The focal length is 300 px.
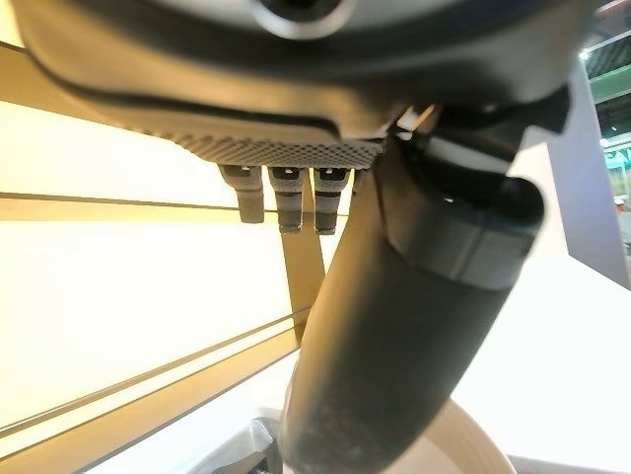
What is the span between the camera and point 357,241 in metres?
0.070

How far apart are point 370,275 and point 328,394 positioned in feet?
0.119

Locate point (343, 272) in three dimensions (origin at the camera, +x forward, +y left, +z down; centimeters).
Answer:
(7.3, -0.4, 0.5)

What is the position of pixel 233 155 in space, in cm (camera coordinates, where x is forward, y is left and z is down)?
(7.5, 2.4, -2.4)

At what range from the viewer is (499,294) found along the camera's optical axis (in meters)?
0.065

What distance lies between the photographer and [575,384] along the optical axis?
1.088 ft

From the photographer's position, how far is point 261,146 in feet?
0.230

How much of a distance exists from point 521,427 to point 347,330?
0.305m

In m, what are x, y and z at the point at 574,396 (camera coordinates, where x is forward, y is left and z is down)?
(0.310, -0.252, 0.149)

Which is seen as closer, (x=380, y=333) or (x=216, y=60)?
(x=216, y=60)

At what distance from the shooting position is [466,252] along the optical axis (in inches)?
2.33

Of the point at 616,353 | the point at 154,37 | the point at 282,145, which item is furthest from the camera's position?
the point at 616,353

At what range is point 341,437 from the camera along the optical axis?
84 mm

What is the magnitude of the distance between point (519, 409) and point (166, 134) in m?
0.381

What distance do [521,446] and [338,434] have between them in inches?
10.32

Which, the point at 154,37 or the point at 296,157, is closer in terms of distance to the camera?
the point at 154,37

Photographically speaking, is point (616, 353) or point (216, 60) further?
point (616, 353)

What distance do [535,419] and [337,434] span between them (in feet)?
0.989

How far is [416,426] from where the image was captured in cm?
7.9

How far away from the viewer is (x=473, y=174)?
0.198 ft

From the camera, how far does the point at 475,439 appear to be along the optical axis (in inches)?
7.69

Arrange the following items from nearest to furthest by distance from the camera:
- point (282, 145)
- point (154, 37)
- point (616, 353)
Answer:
point (154, 37)
point (282, 145)
point (616, 353)

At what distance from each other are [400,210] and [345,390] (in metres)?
0.048
